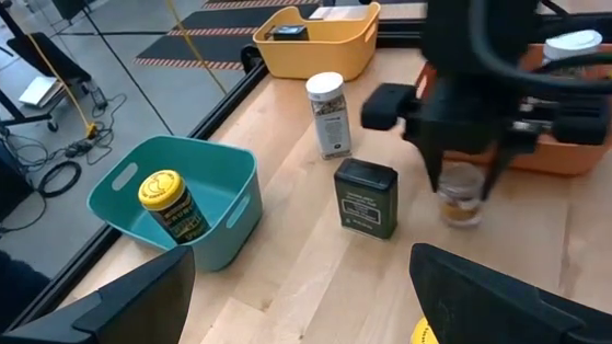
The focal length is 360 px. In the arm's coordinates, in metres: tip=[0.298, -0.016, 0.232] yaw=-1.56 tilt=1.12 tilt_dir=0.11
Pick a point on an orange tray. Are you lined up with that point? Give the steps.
Orange tray: pixel (562, 159)
Where the gripper would land, going straight down: below the image
Gap right in the image ≈ 0.259 m
Gap up in the image ≈ 0.216 m
Image right, in the arm's axes = (cos(yaw), sin(yaw)) = (cos(-1.56), sin(-1.56)) = (0.011, -1.000)
Image up, in the arm's axes = (-sin(yaw), cos(yaw)) = (1.000, 0.011)
Move = gap right * image right + gap up * image up = 0.259 * (0.011, -1.000) + 0.216 * (1.000, 0.011) = (0.219, -0.257) m
Goal = tip + move = (0.298, -0.016) + (0.219, -0.257) = (0.517, -0.273) m
Length of the move = sqrt(0.219^2 + (-0.257)^2) = 0.338 m
Lined up (within 0.02 m)? 0.338 >= 0.02, so no
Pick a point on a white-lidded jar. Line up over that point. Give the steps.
White-lidded jar: pixel (323, 86)
Where the gripper would land, going straight down: below the image
Gap right in the image ≈ 0.035 m
Gap up in the image ≈ 0.331 m
Image right, in the arm's axes = (cos(yaw), sin(yaw)) = (cos(-1.56), sin(-1.56)) = (0.011, -1.000)
Image up, in the arm's axes = (-sin(yaw), cos(yaw)) = (1.000, 0.011)
Move = gap right * image right + gap up * image up = 0.035 * (0.011, -1.000) + 0.331 * (1.000, 0.011) = (0.331, -0.031) m
Goal = tip + move = (0.298, -0.016) + (0.331, -0.031) = (0.629, -0.047) m
Length of the move = sqrt(0.331^2 + (-0.031)^2) = 0.332 m
Already lined up (within 0.02 m)? 0.332 >= 0.02, so no
